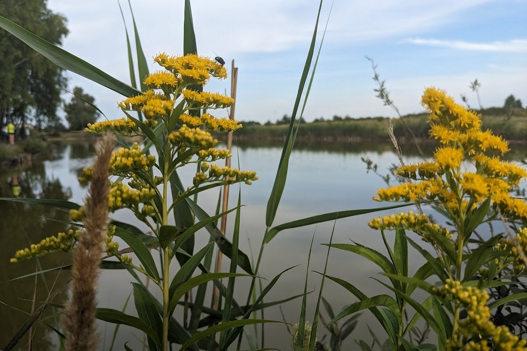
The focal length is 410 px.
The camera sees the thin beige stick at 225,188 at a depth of 78.6 centimetres.
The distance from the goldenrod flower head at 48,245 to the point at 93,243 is 23.6 centimetres.
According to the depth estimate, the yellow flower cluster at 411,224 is 44.4 centimetres from the camera.
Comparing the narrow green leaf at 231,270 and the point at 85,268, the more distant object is the narrow green leaf at 231,270.
